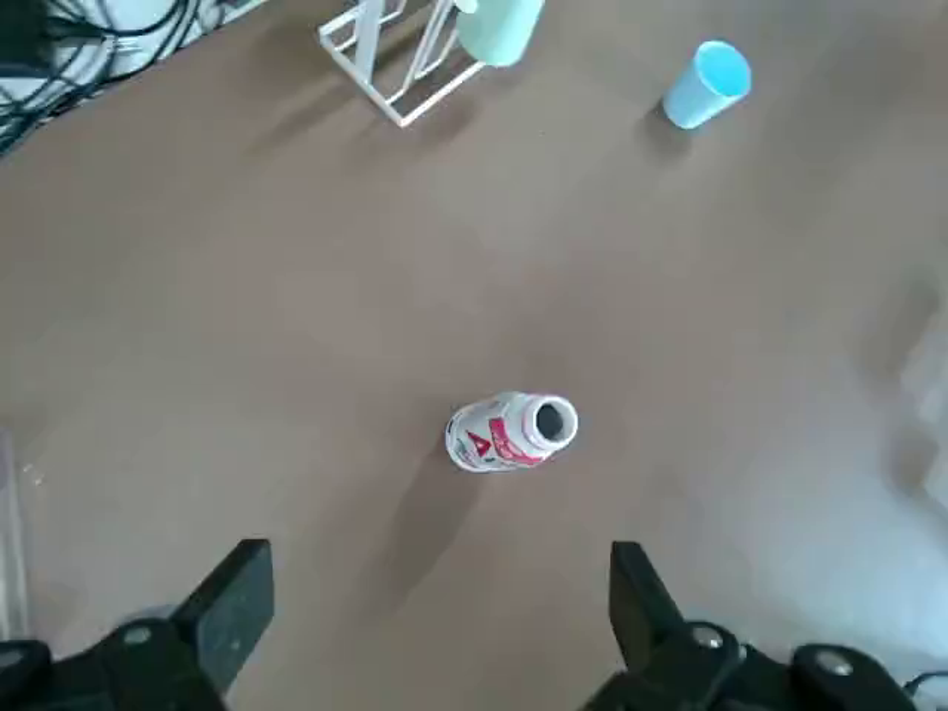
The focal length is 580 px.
Going left to right through the image, is the bottle at (511,433) the first of the bottle at (511,433) and the cup at (705,85) you would count?
A) yes
B) no
A) yes
Which of the cup at (705,85) or the bottle at (511,433) leaves more empty space between itself and the bottom of the image?
A) the bottle
B) the cup
B) the cup
Sweeping upward from the bottom border of the picture, would the bottle at (511,433) be reached before the cup at (705,85)?
A) yes
B) no
A) yes
To find the cup at (705,85) in the image after spotting the bottle at (511,433), should I look right or left?
A) right
B) left
A) right
Applying a synthetic depth-of-field filter focused right near the lens, which would lose less detail, the bottle at (511,433) or the cup at (705,85)?
A) the cup
B) the bottle
B) the bottle
